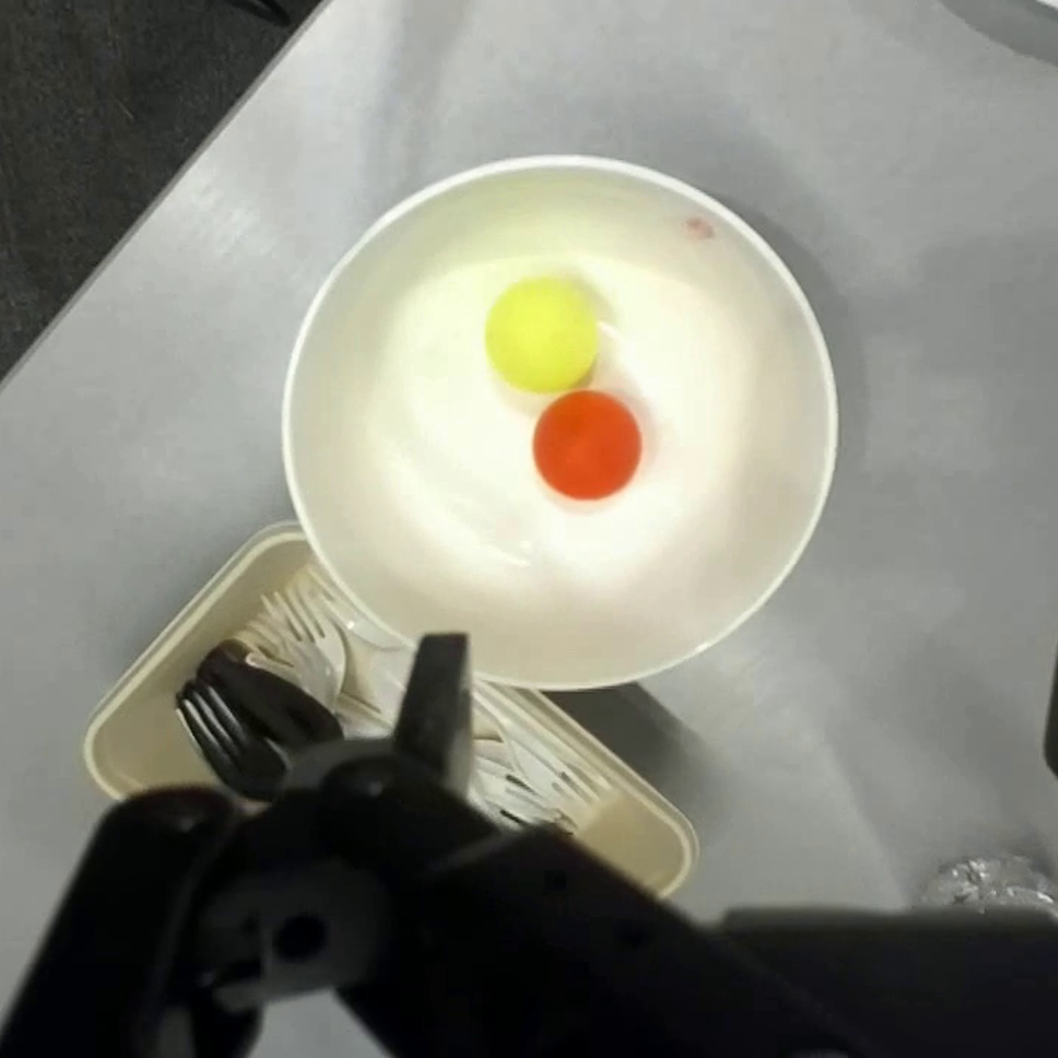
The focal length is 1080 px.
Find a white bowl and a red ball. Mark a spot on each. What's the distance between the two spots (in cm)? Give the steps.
White bowl: pixel (719, 516), depth ≈ 38.8 cm
Red ball: pixel (587, 445), depth ≈ 37.8 cm
Gap across the image ≈ 5.4 cm
Depth gap = 38.8 − 37.8 = 1.0 cm
Distance = √(gap across the image² + depth gap²) = √(5.4² + 1.0²) = 5.5 cm
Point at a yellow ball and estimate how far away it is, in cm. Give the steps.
Position in the image: (544, 337)
Edges: (541, 275), (541, 394)
Span in the image = 394 − 275 = 119 px
Real span ≈ 4.1 cm
Distance = focal length × real span ÷ span in the image = 1080 × 4.1 ÷ 119 = 37.2 cm
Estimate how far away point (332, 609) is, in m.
0.437
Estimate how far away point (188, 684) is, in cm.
45.7
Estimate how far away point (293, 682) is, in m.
0.457
